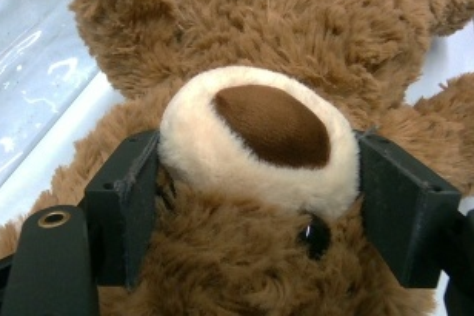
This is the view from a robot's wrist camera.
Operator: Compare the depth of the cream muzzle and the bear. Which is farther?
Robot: the bear
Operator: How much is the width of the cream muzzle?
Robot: Close to 2.3 in.
